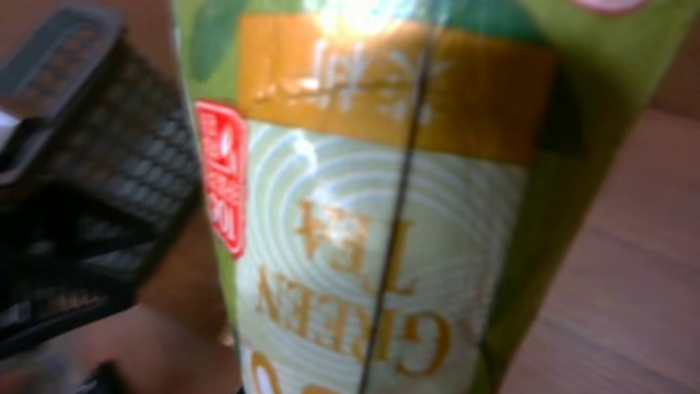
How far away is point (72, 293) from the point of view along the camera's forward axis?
0.640ft

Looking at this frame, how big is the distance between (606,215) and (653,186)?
0.053m

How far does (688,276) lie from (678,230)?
0.146ft

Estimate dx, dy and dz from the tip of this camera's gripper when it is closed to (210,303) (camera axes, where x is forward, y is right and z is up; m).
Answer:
(0.471, -0.218, -0.139)

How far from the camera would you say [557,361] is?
34.7 cm

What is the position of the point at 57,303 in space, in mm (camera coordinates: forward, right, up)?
(192, -159, -60)

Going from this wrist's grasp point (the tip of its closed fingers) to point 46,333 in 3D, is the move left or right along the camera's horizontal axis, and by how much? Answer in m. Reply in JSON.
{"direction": "left", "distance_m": 0.159}

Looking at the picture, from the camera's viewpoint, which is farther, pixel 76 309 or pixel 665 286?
pixel 665 286

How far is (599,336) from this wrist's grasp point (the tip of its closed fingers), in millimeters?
361

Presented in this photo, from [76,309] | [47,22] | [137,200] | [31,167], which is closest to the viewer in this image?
[76,309]

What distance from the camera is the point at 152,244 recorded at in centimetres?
59.7

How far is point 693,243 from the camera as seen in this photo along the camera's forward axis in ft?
1.102

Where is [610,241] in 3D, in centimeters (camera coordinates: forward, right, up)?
(36.6, 27.5, -4.8)

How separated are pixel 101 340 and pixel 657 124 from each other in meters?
0.900

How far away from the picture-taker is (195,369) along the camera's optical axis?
53.1cm

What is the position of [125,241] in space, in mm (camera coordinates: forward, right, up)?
(297, -187, -39)

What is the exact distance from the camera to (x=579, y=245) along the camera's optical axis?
37.7cm

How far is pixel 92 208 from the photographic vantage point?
286mm

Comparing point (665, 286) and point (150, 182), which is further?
point (150, 182)

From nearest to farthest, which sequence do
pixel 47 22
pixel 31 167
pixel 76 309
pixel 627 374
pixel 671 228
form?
pixel 76 309
pixel 627 374
pixel 671 228
pixel 31 167
pixel 47 22

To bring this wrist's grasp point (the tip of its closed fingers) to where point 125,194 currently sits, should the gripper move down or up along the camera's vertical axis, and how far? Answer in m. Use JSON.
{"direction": "up", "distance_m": 0.036}

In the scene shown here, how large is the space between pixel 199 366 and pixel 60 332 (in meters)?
0.391

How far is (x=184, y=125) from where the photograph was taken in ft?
1.760

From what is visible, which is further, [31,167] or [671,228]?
[31,167]

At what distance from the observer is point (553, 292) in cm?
37.1

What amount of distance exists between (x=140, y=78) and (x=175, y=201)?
20.8cm

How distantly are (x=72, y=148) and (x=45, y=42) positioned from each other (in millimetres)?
316
